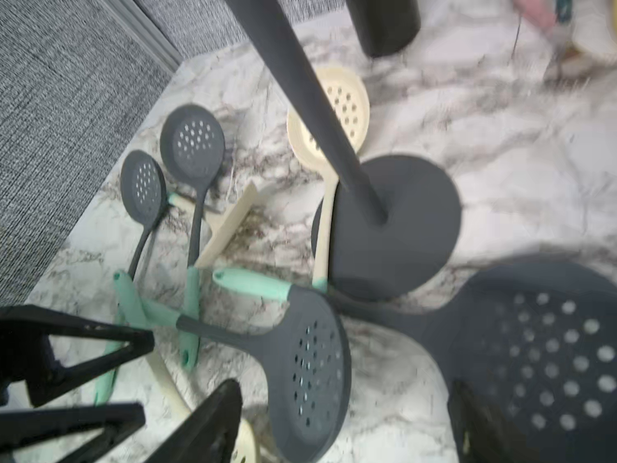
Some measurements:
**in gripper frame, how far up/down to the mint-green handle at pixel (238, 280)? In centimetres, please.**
Down: 7 centimetres.

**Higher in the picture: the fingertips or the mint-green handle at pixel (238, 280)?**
The mint-green handle at pixel (238, 280).

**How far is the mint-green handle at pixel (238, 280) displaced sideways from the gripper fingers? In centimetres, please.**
Left: 11 centimetres.

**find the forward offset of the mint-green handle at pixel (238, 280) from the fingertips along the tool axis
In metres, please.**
0.16 metres.

